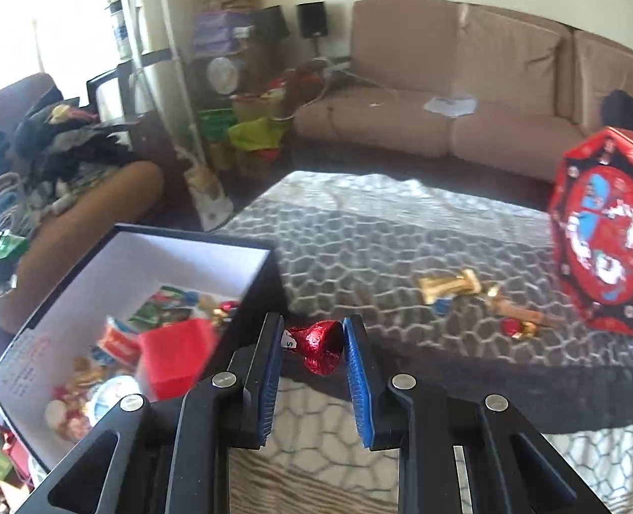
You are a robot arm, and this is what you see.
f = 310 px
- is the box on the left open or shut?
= it's open, with its contents showing.
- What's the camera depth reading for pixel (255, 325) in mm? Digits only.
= 307
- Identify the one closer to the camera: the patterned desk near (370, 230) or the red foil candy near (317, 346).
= red foil candy
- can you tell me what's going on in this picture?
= a black gripper with blue pads is holding a red foil-wrapped candy over a patterned table, with a box of assorted items on the left, more candies and a red container on the right, and a couch in the background.
